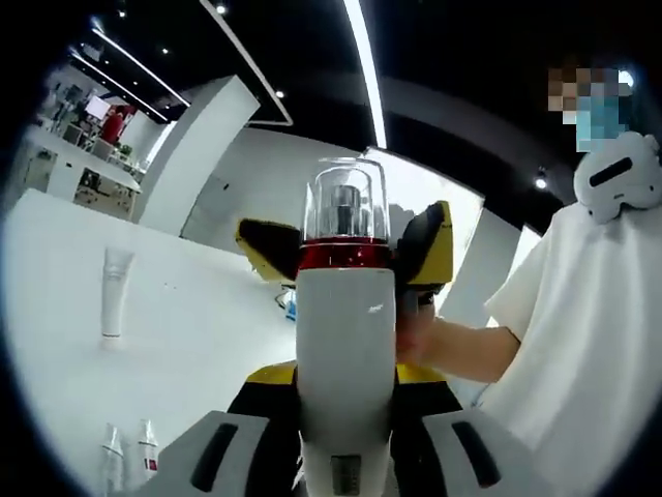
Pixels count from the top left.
Q1. Given 0.03m, is the bottle near (x=344, y=352) nearer the camera than that? Return a boolean.
A1. false

Q2. What's the camera's distance to the surface at (x=358, y=154) (meters)?
A2. about 2.67m

Q3. Estimate how far from the lens the surface at (x=276, y=202) is. In meters, please.
A3. about 2.77m

Q4. From where this photo was taken, how far away is the surface at (x=219, y=121) (meters)?
A4. about 2.00m

Q5. Check if the surface at (x=328, y=84) is closer to camera than the surface at (x=330, y=421). Return a boolean.
A5. false

